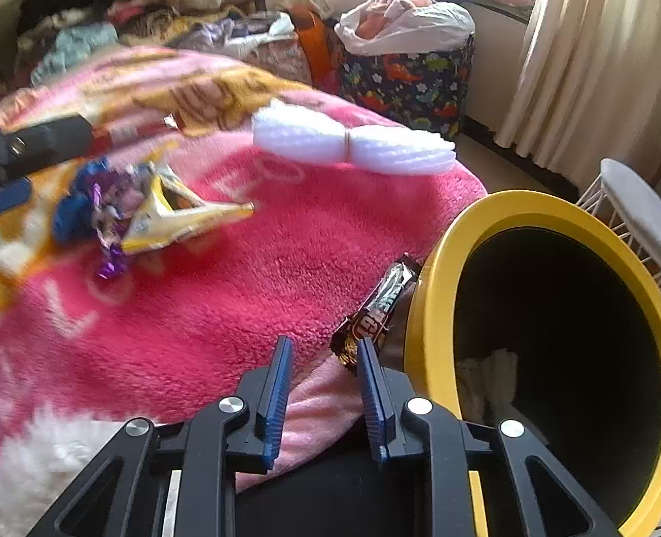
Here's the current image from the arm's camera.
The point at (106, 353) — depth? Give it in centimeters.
12.3 cm.
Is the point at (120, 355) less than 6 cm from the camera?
No.
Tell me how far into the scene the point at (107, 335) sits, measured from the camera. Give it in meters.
0.128 m.
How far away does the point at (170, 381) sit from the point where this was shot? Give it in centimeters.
12.6 cm.
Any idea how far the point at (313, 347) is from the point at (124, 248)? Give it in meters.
0.113 m.
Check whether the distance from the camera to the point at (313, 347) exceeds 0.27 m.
No.
